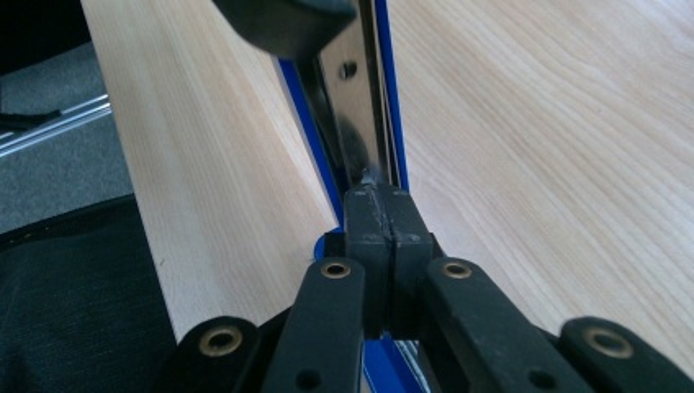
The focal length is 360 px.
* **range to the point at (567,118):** 189 mm
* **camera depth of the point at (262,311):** 153 mm
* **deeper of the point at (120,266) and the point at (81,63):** the point at (81,63)
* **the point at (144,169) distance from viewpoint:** 192 mm
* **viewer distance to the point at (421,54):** 217 mm
